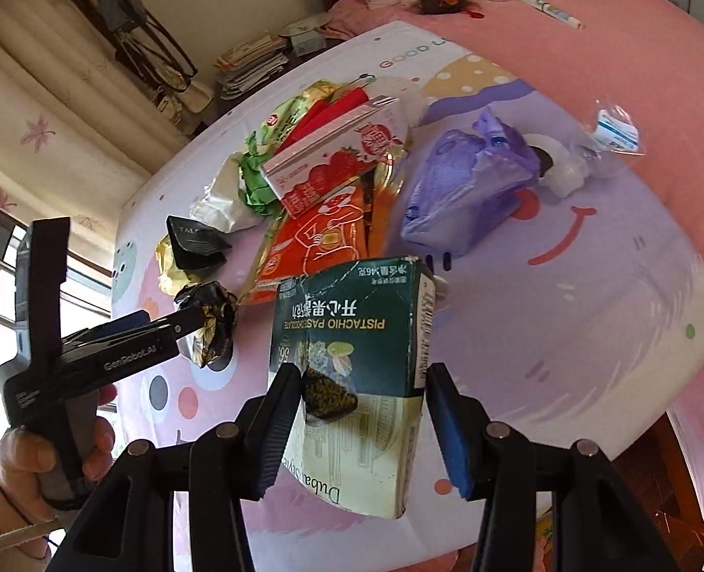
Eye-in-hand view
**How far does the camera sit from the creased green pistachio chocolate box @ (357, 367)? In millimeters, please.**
Roughly 106 millimeters.

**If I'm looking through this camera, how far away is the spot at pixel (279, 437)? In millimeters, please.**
87 millimeters, roughly.

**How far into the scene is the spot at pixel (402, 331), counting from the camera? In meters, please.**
It's roughly 0.10 meters from the lens.

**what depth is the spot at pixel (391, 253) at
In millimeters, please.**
It's about 260 millimeters away.

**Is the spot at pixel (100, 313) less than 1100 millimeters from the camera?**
yes

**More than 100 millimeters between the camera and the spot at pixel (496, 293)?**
yes

